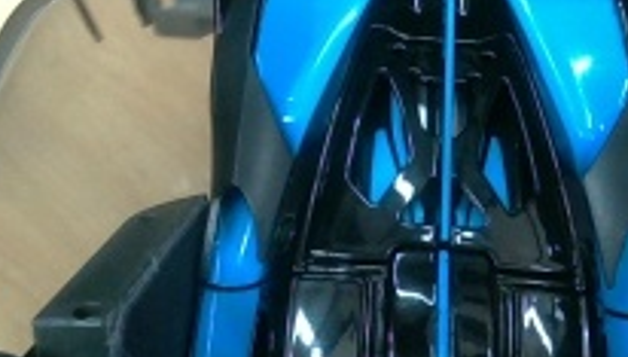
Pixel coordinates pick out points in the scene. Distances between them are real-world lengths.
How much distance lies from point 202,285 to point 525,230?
1.73 inches

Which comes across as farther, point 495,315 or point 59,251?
point 59,251

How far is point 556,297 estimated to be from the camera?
0.278 feet

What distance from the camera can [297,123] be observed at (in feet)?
0.301

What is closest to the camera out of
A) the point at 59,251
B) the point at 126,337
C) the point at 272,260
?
the point at 126,337

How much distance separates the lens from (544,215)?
0.088 metres

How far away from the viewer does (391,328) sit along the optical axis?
0.083 m

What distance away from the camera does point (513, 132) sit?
91mm

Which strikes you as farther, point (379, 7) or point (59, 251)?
point (59, 251)

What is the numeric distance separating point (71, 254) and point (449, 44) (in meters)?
0.269

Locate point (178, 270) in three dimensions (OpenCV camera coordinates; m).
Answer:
(-0.017, 0.011, 0.082)

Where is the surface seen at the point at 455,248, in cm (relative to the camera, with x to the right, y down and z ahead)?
(1.9, 0.9, 8.7)

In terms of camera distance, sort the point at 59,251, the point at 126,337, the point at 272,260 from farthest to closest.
the point at 59,251 → the point at 272,260 → the point at 126,337

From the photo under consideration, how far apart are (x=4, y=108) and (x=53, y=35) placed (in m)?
0.034

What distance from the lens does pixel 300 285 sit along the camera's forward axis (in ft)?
0.289

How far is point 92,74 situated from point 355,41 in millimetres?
188

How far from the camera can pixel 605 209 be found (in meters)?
0.086

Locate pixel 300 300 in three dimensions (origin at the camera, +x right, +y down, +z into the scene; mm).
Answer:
(-2, 16, 88)

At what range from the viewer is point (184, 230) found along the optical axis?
8.6 centimetres

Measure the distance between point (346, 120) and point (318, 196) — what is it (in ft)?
0.037

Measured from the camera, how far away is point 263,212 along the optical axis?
9.0 cm

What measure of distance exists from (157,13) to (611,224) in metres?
0.195

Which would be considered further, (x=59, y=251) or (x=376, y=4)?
(x=59, y=251)
